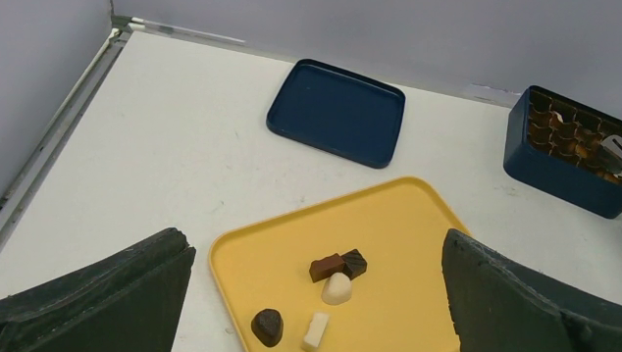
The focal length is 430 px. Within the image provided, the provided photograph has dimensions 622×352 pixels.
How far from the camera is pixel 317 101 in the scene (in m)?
0.65

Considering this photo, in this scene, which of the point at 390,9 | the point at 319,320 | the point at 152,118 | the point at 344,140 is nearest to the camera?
the point at 319,320

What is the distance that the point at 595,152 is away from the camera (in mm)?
648

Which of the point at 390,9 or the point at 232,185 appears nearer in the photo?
the point at 232,185

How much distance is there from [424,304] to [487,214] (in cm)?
18.3

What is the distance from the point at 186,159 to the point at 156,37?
261 mm

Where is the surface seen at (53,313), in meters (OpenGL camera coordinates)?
(-0.047, -0.025, -0.078)

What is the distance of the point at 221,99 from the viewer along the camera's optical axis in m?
0.61

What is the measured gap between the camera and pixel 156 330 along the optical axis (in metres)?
0.12

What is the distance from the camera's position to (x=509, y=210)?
0.58m

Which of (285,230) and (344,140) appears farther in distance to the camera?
(344,140)

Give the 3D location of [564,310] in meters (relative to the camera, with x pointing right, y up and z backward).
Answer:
(0.046, -0.024, -0.074)

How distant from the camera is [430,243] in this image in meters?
0.51

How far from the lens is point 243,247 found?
0.46 meters

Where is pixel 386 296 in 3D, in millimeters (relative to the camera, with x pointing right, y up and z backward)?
(82, -131, -455)

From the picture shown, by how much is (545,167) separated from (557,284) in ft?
1.89

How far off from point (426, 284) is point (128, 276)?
1.382 ft

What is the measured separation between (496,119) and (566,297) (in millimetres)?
698

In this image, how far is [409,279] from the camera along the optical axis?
475 mm

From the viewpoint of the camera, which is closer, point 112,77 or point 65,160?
point 65,160

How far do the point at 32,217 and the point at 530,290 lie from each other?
1.606ft

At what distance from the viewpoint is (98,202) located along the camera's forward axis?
47.0 cm

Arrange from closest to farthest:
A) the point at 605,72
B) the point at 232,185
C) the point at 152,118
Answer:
the point at 232,185 < the point at 152,118 < the point at 605,72
